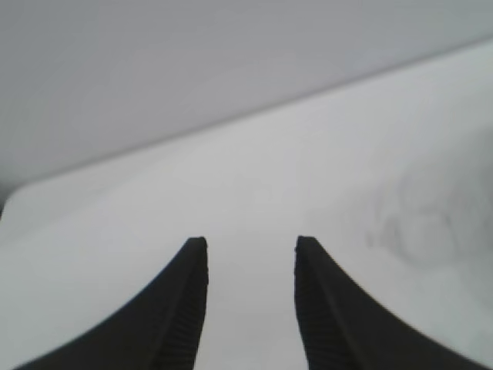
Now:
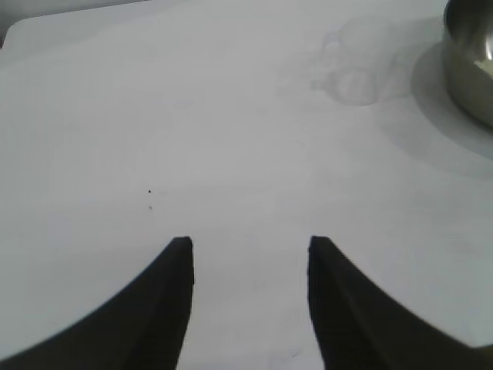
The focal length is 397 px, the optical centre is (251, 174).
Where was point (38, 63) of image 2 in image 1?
[36, 244]
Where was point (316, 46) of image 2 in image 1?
[362, 172]
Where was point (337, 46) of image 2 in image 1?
[387, 169]
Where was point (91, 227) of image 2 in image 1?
out of view
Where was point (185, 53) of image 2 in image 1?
[203, 205]
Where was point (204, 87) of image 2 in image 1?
[231, 252]
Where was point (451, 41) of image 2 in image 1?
out of view
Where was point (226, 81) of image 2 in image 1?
[257, 239]
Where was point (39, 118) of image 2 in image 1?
[35, 327]
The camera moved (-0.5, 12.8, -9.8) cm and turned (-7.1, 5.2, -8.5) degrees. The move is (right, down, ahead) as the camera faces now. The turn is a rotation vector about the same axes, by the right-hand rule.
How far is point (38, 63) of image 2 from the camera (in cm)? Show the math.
In image 1: (36, 244)
Lens distortion: small
Without the rotation = (36, 244) rotated by (7.1, -5.2, 8.5) degrees = (-16, 160)
Shift in y = 160 - 63 = 97 px
Pixels from centre = 160 - 174 = -14 px
Depth = (focal length × move down - pixels from centre × move ahead) / shift = (397 × 12.8 - (-14) × (-9.8)) / 97 = (5081.6 - 137.2) / 97 = 4944.4 / 97 = 51.0 cm
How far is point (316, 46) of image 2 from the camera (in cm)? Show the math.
In image 1: (362, 172)
Lens distortion: small
Without the rotation = (362, 172) rotated by (7.1, -5.2, 8.5) degrees = (327, 137)
Shift in y = 137 - 46 = 91 px
Pixels from centre = 137 - 174 = -37 px
Depth = (focal length × move down - pixels from centre × move ahead) / shift = (397 × 12.8 - (-37) × (-9.8)) / 91 = (5081.6 - 362.6) / 91 = 4719 / 91 = 51.9 cm
